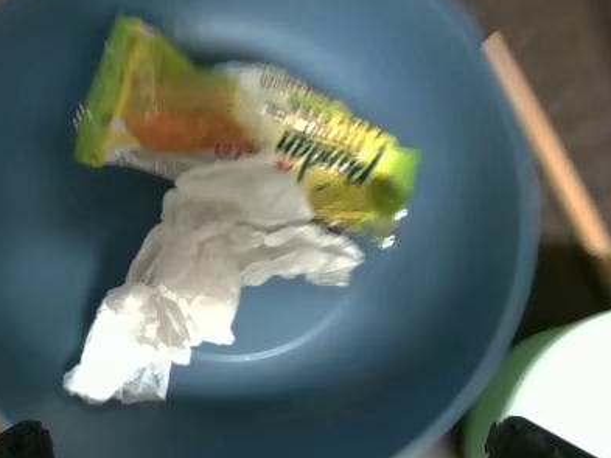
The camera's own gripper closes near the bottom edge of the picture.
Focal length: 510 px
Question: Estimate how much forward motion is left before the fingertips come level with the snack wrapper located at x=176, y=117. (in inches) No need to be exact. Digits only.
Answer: 5

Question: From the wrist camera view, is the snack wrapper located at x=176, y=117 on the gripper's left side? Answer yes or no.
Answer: yes

